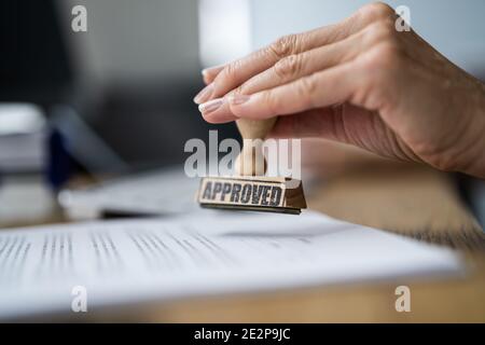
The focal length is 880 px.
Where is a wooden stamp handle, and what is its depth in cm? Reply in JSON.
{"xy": [255, 150], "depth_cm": 48.5}
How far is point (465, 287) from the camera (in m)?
0.41
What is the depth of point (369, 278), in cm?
40.3
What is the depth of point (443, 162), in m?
0.48
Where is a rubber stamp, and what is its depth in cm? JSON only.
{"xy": [252, 179], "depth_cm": 45.7}
